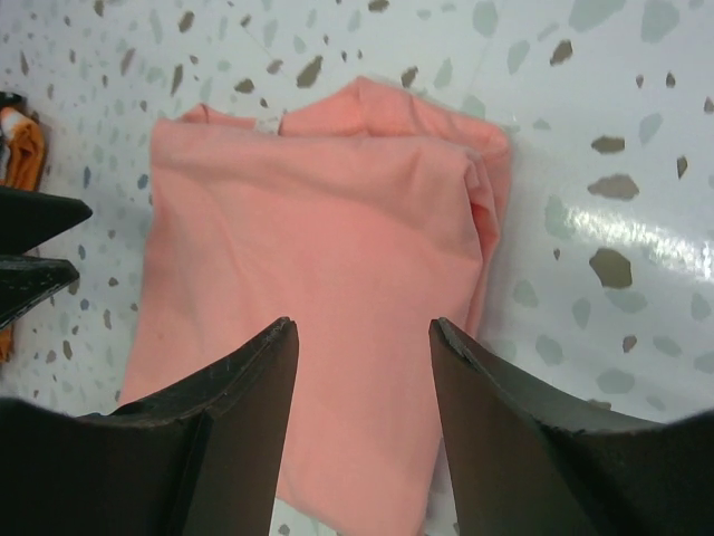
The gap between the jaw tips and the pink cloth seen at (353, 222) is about 109 mm.
